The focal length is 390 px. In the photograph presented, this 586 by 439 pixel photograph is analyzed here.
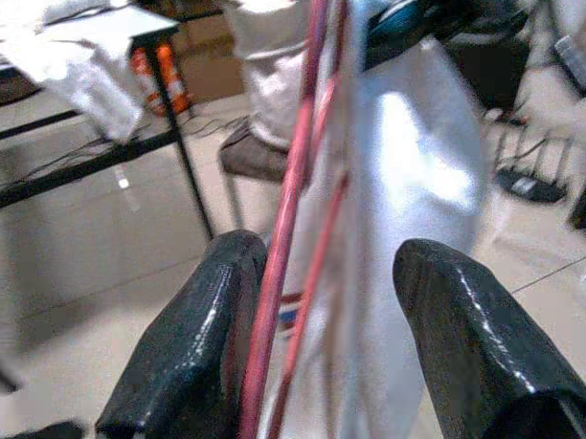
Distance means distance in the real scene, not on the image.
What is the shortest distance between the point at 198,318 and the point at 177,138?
33.87 inches

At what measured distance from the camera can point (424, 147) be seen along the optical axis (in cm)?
20.1

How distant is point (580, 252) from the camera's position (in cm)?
107.0

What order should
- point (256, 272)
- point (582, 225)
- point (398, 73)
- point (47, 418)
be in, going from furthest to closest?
point (582, 225) → point (47, 418) → point (398, 73) → point (256, 272)

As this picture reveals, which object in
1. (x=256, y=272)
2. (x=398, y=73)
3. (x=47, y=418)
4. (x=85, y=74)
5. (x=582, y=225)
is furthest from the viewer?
(x=582, y=225)

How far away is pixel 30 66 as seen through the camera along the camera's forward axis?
616 mm

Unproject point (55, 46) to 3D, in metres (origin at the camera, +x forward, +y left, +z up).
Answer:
(0.639, 0.390, 0.284)

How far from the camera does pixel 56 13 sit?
0.811m

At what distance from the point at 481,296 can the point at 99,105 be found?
2.449 feet

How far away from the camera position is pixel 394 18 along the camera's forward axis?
0.196 metres

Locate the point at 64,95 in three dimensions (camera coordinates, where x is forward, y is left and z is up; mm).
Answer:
(642, 376, 205)

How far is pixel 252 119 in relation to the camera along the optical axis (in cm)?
90.9

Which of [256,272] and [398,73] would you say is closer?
[256,272]

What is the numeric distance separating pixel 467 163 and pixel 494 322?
0.157 m

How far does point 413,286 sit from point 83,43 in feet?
2.448

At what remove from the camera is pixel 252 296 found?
0.276ft

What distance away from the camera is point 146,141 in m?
0.841

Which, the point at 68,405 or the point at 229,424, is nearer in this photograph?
the point at 229,424

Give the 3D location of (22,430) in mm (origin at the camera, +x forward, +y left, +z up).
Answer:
(847, 578, -452)

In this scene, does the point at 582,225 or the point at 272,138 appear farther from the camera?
the point at 582,225

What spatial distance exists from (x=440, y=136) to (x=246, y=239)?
152 millimetres

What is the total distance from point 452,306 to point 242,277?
1.56 inches

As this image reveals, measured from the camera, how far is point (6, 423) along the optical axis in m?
0.861
